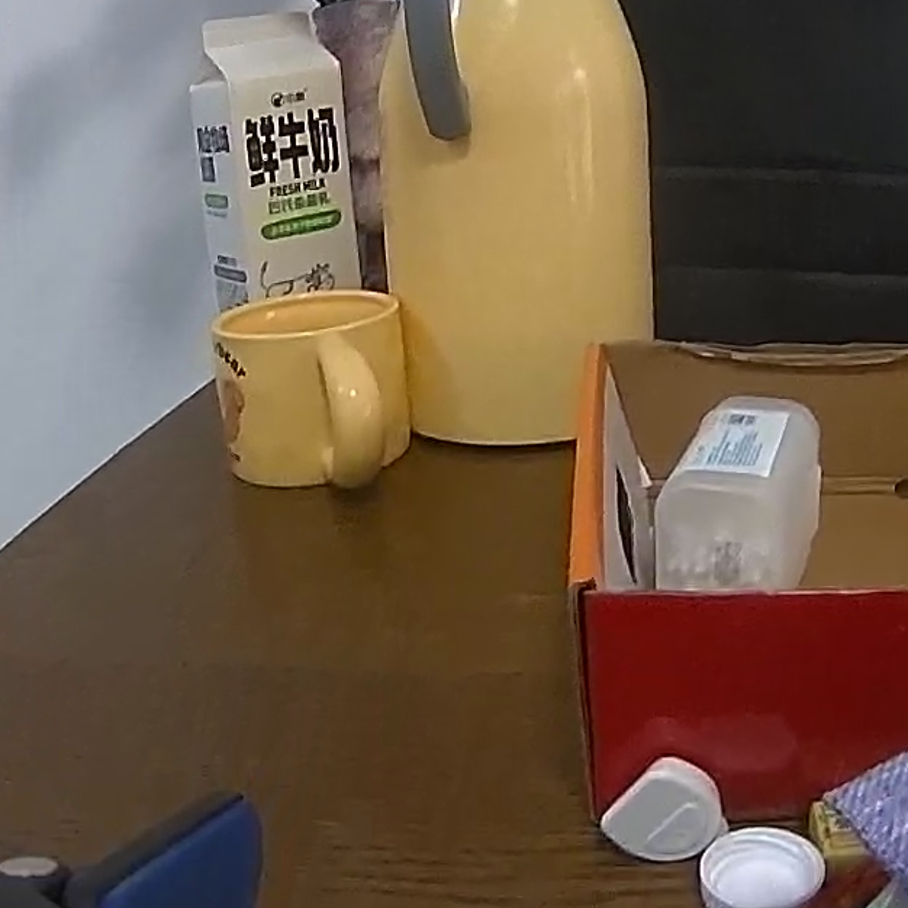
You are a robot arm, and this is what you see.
Which way would a fan aimed from the yellow mug at the white round lid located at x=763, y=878 push the air, left or right as seen by the camera?
right
Does a tool sliding straight from the yellow mug to the white round lid move toward the image's right edge?
yes
To bring the camera into contact with one of the white round lid or the yellow mug, which needs less travel?
the white round lid
If a lidar swept both from the same distance, which of the yellow mug or the white round lid would it hit with more beams?
the yellow mug
Rebuilding this photo as paper cutout layers, should the yellow mug be placed in front of the white round lid?
no
To describe the yellow mug compared to the white round lid in real life, which word is accurate, bigger or smaller?
bigger
